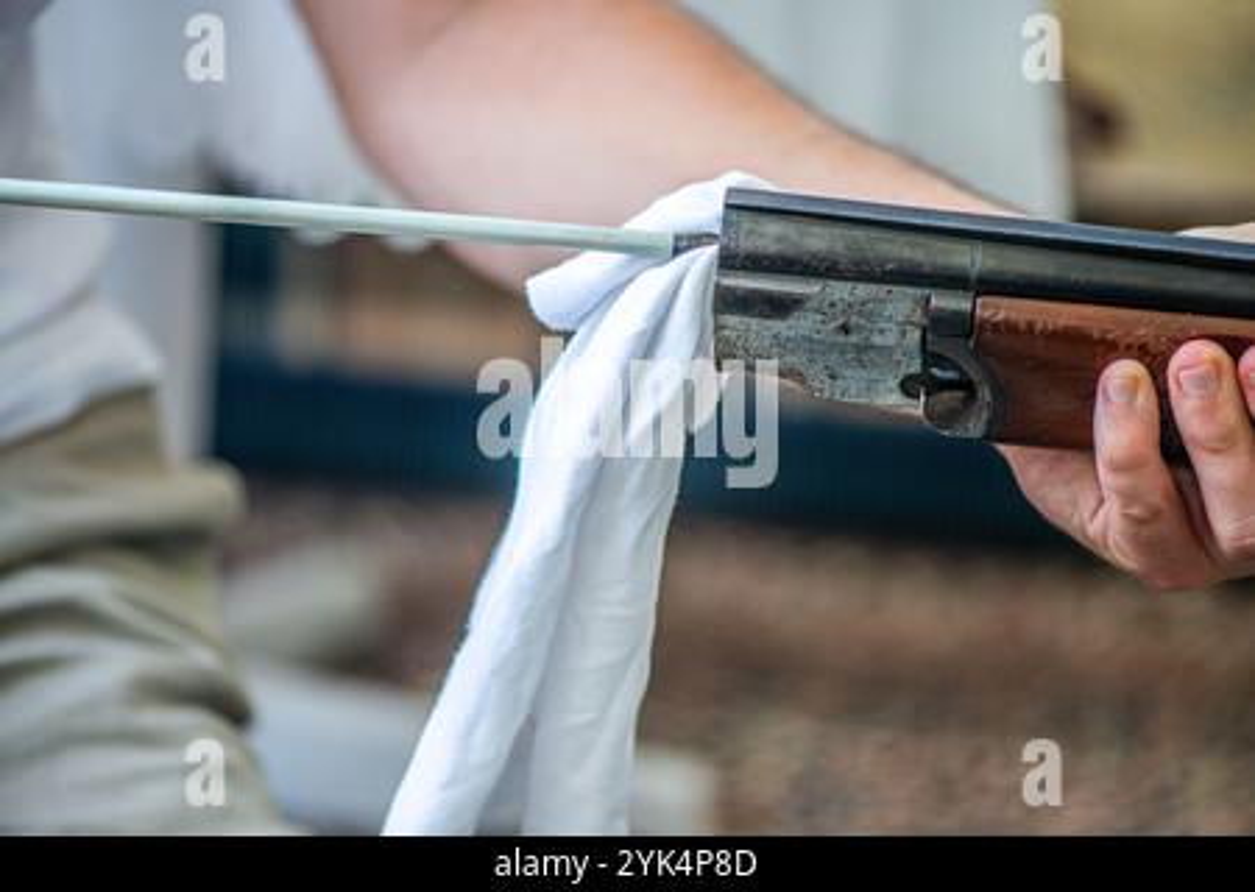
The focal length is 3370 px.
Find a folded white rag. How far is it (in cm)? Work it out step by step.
Position in the image: (575, 558)
Edge pixels: (469, 832), (681, 190)
Size in pixels = sqrt((681 - 469)**2 + (832 - 190)**2) = 676 px
Physical size ~ 22.0 cm
Distance from the camera = focal length * physical size / size in pixels = 3370 * 22.0 / 676 = 109.7 cm
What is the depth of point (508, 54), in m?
1.257
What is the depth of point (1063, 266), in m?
1.023
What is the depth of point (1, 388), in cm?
129.5
